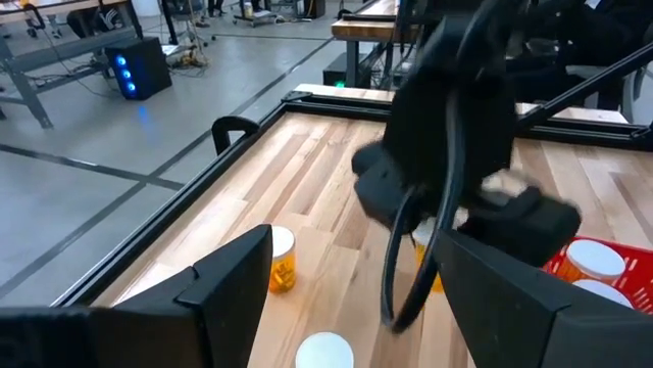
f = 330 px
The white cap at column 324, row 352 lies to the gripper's left.
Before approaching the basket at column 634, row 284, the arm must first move 31.5 cm to the right and 16.2 cm down.
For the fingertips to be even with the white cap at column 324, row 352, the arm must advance 10.0 cm.
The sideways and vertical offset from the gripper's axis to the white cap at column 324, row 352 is 1.4 cm to the left and 15.3 cm down.
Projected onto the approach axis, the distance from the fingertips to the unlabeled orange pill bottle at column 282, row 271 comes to 21.1 cm.
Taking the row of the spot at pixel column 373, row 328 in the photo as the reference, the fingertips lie above it.
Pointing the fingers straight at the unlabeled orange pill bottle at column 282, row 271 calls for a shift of 6.2 cm to the left and 15.4 cm down.
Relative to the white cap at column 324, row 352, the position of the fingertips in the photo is higher.
